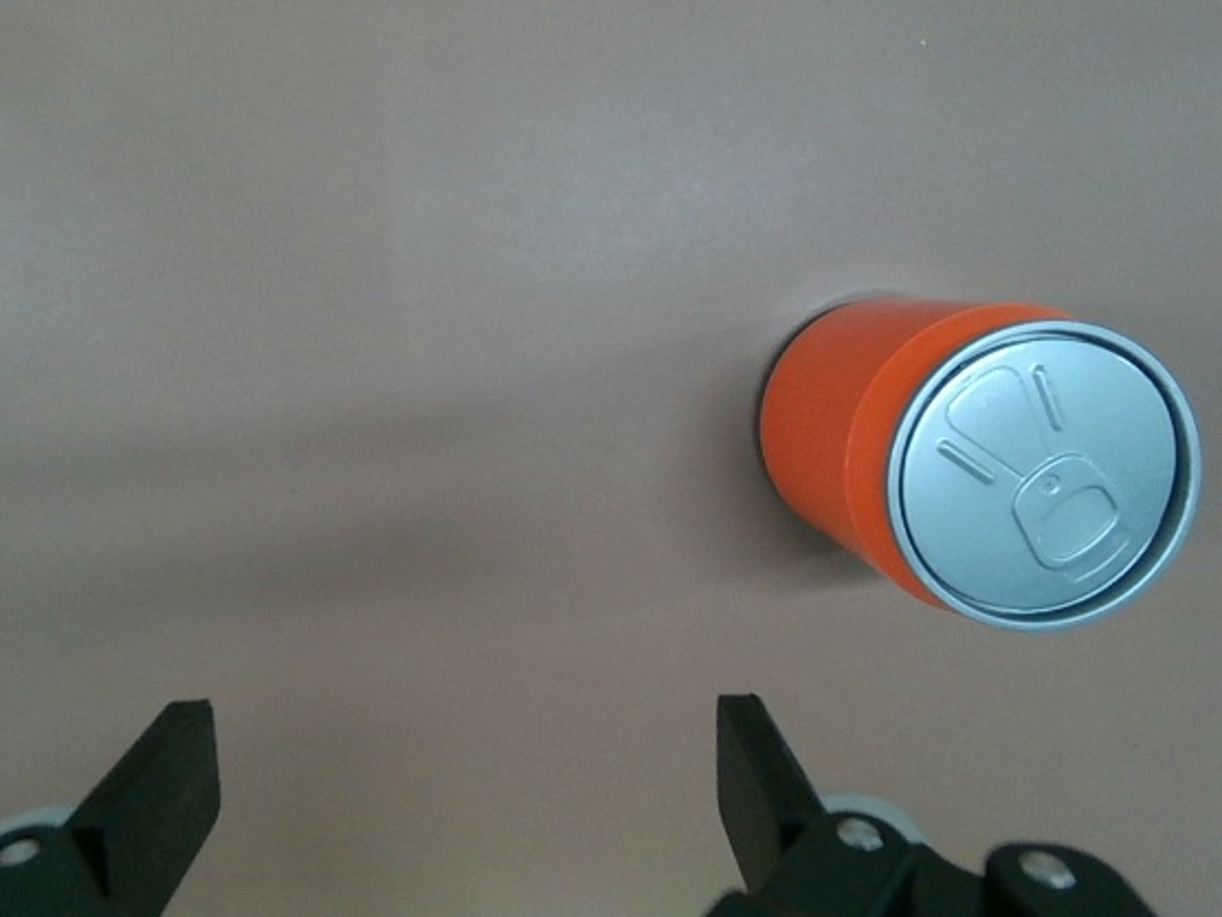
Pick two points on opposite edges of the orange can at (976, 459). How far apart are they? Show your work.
True size: about 16.4 cm
Endpoints: (929, 601), (1028, 304)
Apparent size = sqrt((1028 - 929)^2 + (601 - 304)^2) = 313 px
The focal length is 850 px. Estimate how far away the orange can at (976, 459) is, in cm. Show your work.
Distance = focal length * true size / apparent size = 850 * 16.4 / 313 = 44.5 cm
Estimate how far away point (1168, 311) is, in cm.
63.0
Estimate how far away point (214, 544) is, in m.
0.65
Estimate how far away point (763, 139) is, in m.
0.61
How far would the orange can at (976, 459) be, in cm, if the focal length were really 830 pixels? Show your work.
Distance = focal length * true size / apparent size = 830 * 16.4 / 313 = 43.5 cm
